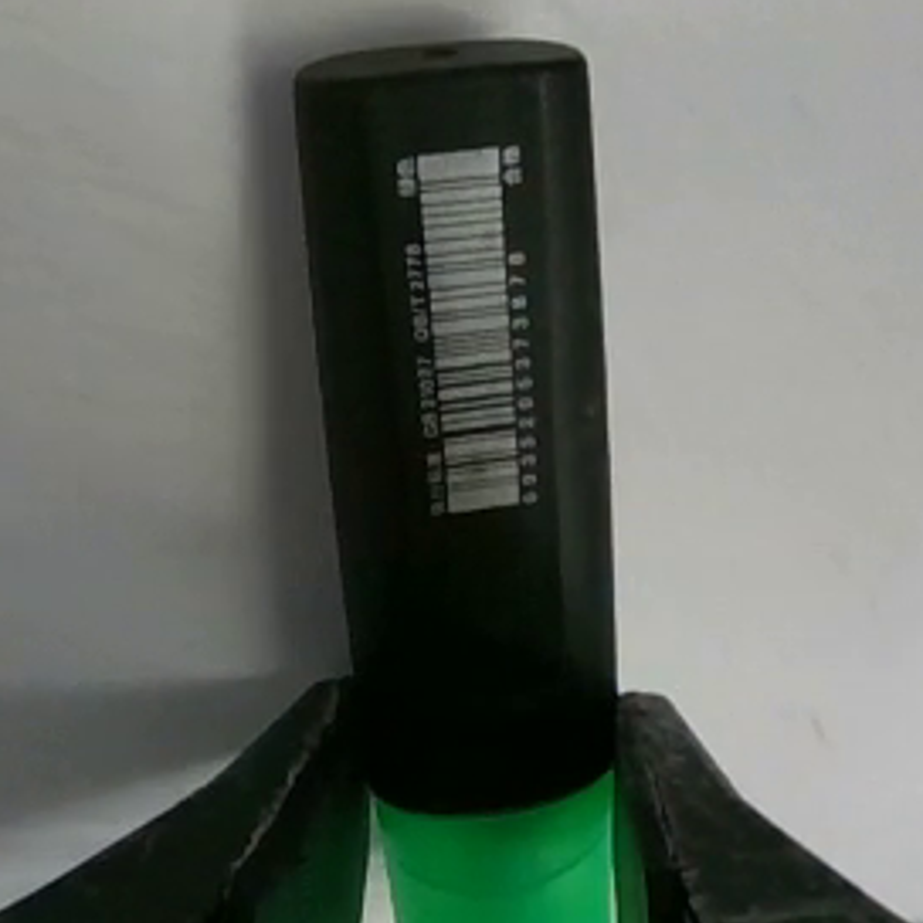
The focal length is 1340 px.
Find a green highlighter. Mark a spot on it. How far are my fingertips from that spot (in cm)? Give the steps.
Where the fingertips would meet: pixel (493, 719), depth ≈ 14.9 cm
Green highlighter: pixel (449, 164), depth ≈ 11.0 cm
Ahead = object depth - fingertip depth = 11.0 - 14.9 = -3.9 cm
Right of the fingertips ≈ -0.2 cm
Down from the fingertips ≈ -5.0 cm
Distance = √(ahead² + right² + down²) = √((-3.9)² + (-0.2)² + (-5.0)²) = 6.3 cm
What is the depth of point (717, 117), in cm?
14.0
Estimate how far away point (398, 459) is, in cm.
12.0
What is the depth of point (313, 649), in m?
0.148
